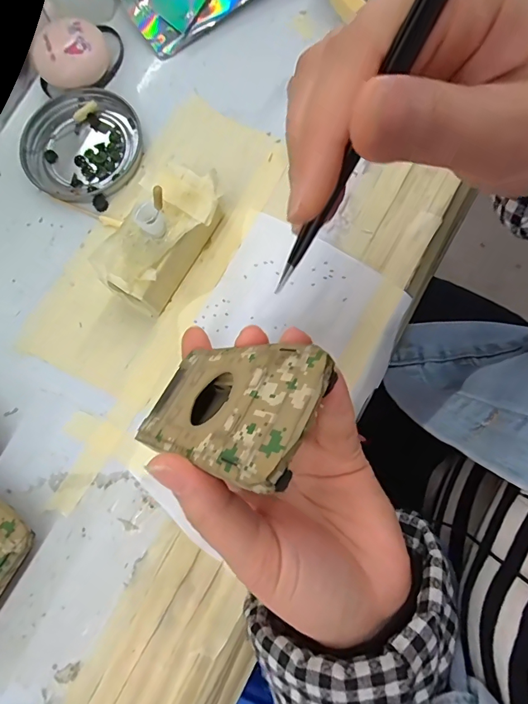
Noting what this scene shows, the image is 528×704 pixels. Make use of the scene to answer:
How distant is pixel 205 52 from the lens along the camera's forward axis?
0.961ft

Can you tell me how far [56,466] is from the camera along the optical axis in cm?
24.5

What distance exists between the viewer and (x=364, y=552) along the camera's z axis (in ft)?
0.59

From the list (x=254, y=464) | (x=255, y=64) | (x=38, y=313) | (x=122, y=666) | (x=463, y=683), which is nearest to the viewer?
(x=254, y=464)

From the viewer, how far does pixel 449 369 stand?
39.0 cm

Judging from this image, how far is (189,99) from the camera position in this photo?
287 millimetres

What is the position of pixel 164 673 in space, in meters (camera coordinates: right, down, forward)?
(-0.050, 0.163, 0.214)

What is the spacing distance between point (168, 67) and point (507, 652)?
0.38m

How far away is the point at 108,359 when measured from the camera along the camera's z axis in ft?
0.84

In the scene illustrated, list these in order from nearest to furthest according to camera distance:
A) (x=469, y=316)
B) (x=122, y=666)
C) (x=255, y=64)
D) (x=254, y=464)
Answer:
1. (x=254, y=464)
2. (x=122, y=666)
3. (x=255, y=64)
4. (x=469, y=316)

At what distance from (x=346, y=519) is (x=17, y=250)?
258mm

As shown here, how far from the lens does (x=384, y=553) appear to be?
0.18 metres

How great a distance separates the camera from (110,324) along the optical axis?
260 mm

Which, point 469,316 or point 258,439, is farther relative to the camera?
point 469,316

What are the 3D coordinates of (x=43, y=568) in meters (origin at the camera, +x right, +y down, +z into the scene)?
(-0.122, 0.119, 0.233)

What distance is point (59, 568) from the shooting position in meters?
0.23

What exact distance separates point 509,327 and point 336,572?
1.144 ft

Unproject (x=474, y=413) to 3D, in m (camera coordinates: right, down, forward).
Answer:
(0.128, 0.037, 0.257)

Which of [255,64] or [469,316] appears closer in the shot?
[255,64]

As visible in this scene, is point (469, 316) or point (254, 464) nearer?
point (254, 464)

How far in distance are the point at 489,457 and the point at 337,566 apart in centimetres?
10.5

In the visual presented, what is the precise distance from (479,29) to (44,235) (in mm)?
258
